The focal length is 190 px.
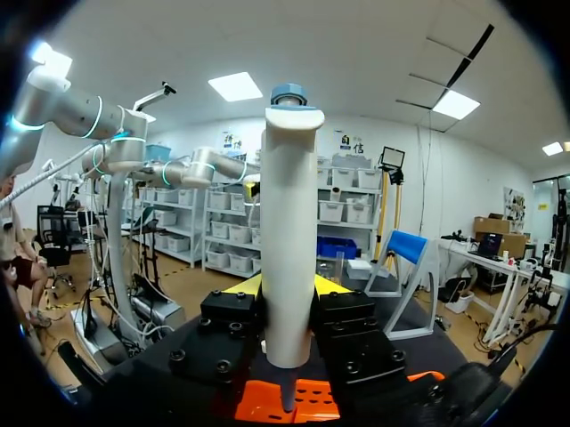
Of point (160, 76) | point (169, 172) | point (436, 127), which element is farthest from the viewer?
point (436, 127)

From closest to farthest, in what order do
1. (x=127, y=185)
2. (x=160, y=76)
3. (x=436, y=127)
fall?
(x=160, y=76) < (x=436, y=127) < (x=127, y=185)

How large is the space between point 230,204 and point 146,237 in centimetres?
226.3

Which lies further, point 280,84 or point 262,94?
point 262,94

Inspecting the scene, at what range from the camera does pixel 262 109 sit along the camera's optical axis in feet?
9.242

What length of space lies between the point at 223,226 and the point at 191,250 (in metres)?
0.703

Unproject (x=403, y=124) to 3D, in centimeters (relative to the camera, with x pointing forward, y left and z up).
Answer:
(244.4, -187.0, 136.7)

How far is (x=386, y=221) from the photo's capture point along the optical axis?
95.89 inches

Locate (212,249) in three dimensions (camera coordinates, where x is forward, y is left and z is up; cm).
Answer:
(282.7, 123.9, -68.3)

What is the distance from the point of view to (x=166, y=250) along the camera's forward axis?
274.8 centimetres

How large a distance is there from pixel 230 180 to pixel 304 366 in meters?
2.481

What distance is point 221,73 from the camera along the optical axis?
1.786 metres

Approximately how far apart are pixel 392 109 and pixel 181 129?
161.25 inches

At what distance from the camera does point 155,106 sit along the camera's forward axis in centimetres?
236.5

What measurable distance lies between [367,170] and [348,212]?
1.798 feet

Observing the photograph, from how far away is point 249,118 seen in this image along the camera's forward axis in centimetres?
303.4

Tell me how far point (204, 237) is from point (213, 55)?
7.919 ft

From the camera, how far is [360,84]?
1.827 m

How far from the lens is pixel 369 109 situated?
237.5 cm

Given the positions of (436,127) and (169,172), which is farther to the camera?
(436,127)

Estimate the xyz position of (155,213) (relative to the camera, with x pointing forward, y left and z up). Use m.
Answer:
(2.846, 2.466, -0.103)

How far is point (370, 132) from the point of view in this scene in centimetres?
257.3

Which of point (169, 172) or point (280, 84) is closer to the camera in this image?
point (169, 172)
